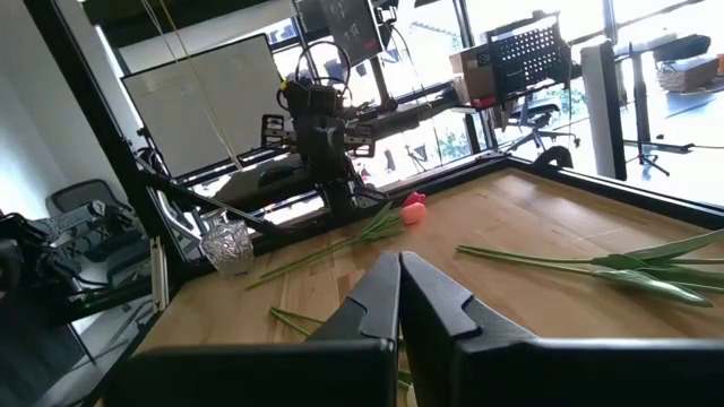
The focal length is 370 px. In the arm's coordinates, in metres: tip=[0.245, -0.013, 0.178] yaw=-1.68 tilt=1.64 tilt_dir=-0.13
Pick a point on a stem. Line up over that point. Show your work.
Stem: at (506, 259)
Going straight down, the gripper lands: below the image
Error right in the image ≈ 0.109 m
Error up in the image ≈ 0.321 m
Image right, in the arm's axes = (cos(yaw), sin(yaw)) = (cos(-1.68), sin(-1.68)) = (-0.109, -0.994)
Image up, in the arm's axes = (-sin(yaw), cos(yaw)) = (0.994, -0.109)
Move = error right * image right + error up * image up = 0.109 * (-0.109, -0.994) + 0.321 * (0.994, -0.109) = (0.307, -0.143) m
New position = tip + move = (0.245, -0.013) + (0.307, -0.143) = (0.552, -0.156) m
Length of the move = sqrt(0.307^2 + (-0.143)^2) = 0.339 m
Lined up before moving (within 0.02 m)? 0.339 >= 0.02, so no
